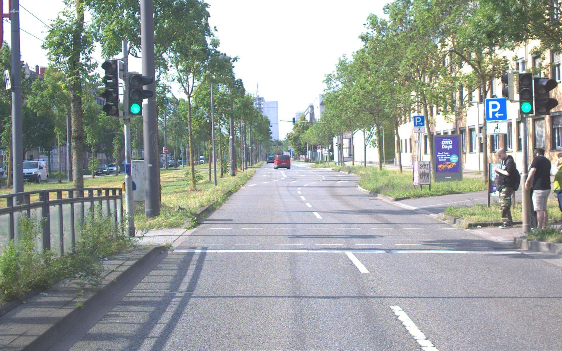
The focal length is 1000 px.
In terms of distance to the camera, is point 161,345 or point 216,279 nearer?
point 161,345

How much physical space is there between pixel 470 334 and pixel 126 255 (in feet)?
23.3

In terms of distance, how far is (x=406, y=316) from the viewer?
32.5 ft

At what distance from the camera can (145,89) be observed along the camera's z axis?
19.3 metres

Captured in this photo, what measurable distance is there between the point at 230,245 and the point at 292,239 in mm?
1940

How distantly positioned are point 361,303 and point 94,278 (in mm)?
2835

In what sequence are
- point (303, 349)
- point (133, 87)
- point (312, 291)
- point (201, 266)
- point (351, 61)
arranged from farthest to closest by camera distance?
point (351, 61), point (133, 87), point (201, 266), point (312, 291), point (303, 349)

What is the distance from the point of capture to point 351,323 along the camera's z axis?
375 inches

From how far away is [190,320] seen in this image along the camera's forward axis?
9634 mm

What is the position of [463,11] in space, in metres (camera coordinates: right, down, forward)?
(7.92, -6.83, 42.99)

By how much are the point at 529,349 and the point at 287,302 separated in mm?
3255

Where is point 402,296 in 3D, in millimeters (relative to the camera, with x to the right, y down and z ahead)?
(1390, 1392, 11266)

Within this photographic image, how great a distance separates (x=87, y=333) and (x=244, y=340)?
1.52 m

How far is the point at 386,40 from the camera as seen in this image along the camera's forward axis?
175 ft

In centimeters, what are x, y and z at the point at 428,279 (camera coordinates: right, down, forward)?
(193, 138, 1293)

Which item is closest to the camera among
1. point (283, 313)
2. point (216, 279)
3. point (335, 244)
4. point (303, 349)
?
point (303, 349)

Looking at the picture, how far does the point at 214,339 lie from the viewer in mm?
8591

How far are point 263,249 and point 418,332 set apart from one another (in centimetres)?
834

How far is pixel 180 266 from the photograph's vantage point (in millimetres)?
14584

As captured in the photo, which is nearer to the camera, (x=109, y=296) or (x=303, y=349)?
(x=303, y=349)

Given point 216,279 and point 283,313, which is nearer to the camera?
point 283,313

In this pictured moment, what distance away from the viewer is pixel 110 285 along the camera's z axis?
10935 millimetres

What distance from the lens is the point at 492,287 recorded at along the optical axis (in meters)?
12.2
